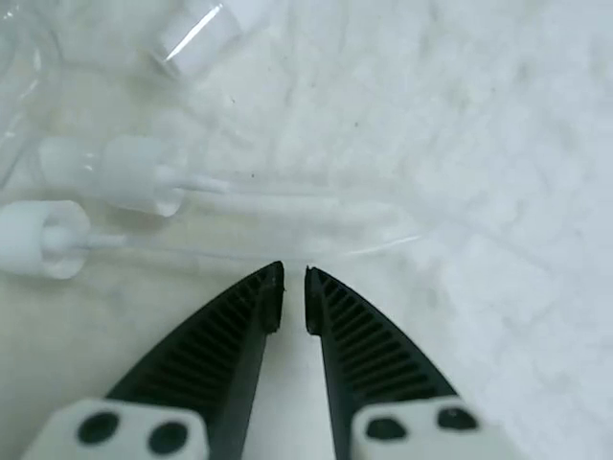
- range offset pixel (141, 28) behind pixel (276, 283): 2.6 cm
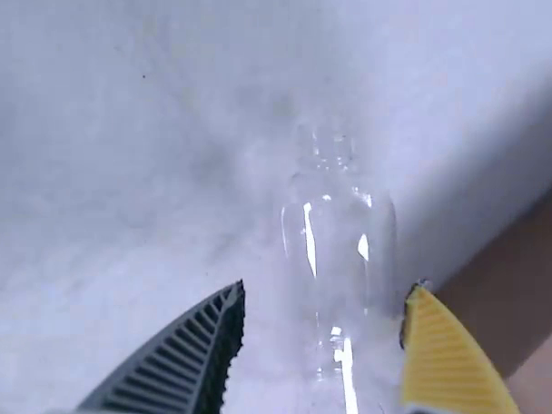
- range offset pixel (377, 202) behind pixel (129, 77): 3.5 cm
